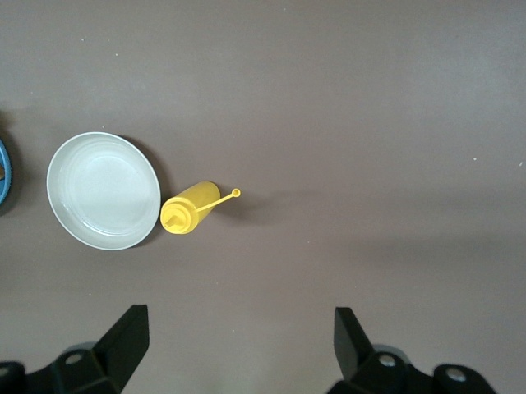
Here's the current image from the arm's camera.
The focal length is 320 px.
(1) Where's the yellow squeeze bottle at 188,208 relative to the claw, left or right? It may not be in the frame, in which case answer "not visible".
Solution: Left for the yellow squeeze bottle at 188,208.
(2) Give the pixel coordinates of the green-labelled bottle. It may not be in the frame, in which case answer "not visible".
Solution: not visible
